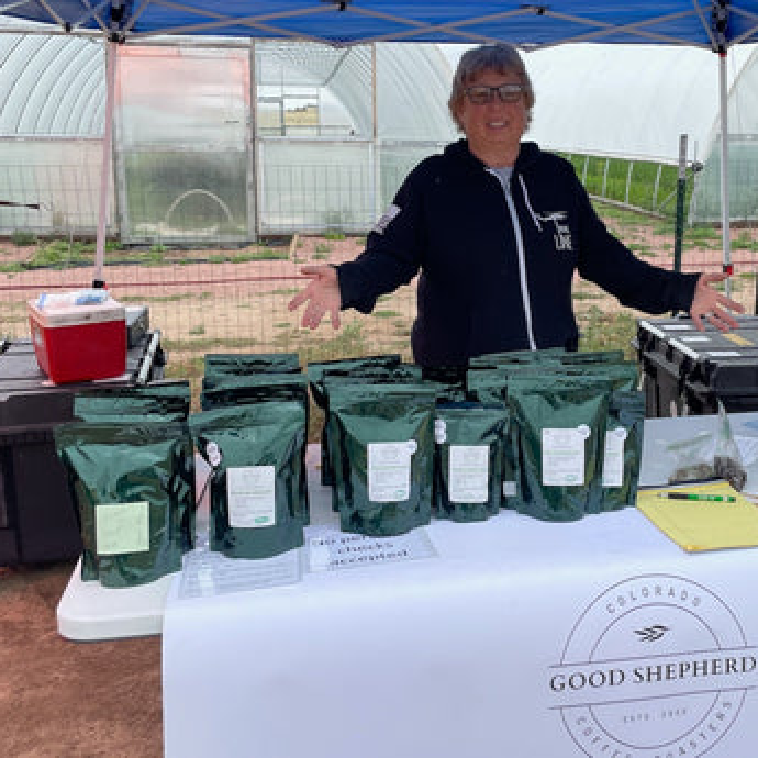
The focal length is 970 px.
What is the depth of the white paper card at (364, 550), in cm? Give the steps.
Edge pixels: (306, 551), (434, 545)
True size across the view ≈ 20.4 cm
Size in the image = √((434 − 306)² + (551 − 545)²) = 128 px
Distance from the camera = focal length × true size / size in the image = 970 × 20.4 / 128 = 154.6 cm
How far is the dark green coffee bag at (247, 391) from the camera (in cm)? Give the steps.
Edge pixels: (200, 392), (308, 390)
True size across the view ≈ 18.9 cm
Size in the image = √((308 − 200)² + (392 − 390)²) = 108 px
Distance from the camera = focal length × true size / size in the image = 970 × 18.9 / 108 = 169.8 cm
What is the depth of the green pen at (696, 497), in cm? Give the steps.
Edge pixels: (666, 495), (736, 499)
True size across the view ≈ 12.6 cm
Size in the image = √((736 − 666)² + (499 − 495)²) = 70 px
Distance from the camera = focal length × true size / size in the image = 970 × 12.6 / 70 = 174.6 cm
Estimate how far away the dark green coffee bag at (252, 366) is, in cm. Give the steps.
Edge pixels: (203, 366), (301, 365)
True size across the view ≈ 19.9 cm
Size in the image = √((301 − 203)² + (366 − 365)²) = 98 px
Distance from the camera = focal length × true size / size in the image = 970 × 19.9 / 98 = 197.0 cm
